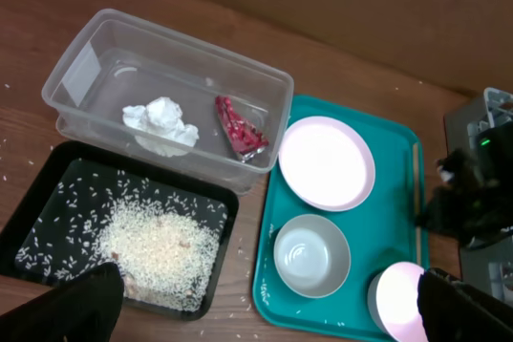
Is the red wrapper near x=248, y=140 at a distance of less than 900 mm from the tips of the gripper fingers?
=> Yes
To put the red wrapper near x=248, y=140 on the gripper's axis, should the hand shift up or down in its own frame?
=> Down
